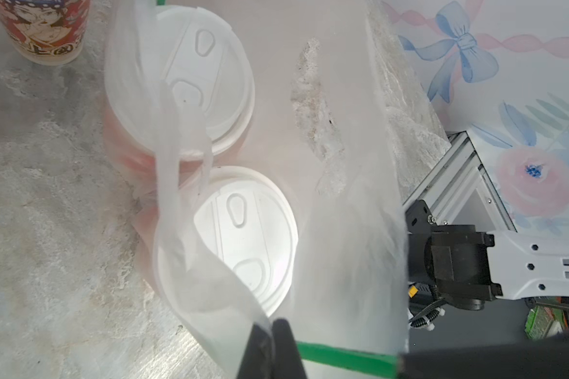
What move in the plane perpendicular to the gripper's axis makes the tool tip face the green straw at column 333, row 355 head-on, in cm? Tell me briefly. Jog 2cm right and 1cm down.
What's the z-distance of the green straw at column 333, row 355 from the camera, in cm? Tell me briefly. Around 10cm.
